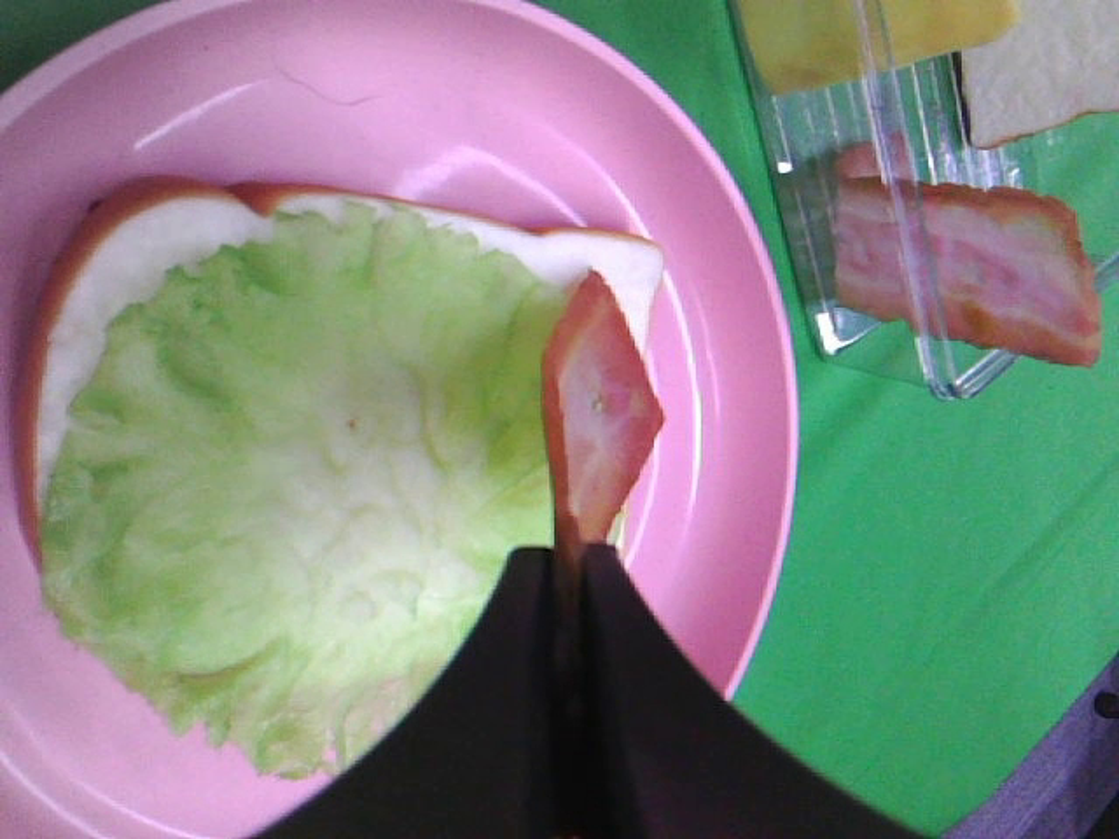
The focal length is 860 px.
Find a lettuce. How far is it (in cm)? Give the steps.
Position in the image: (301, 472)
Opposite edges: (123, 679), (482, 252)
Size in pixels = sqrt((482 - 123)**2 + (679 - 252)**2) = 558 px
True size ~ 10.4 cm
Depth = focal length * true size / size in pixels = 860 * 10.4 / 558 = 16.0 cm
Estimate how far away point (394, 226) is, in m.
0.17
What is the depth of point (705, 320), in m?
0.23
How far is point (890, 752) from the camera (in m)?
0.33
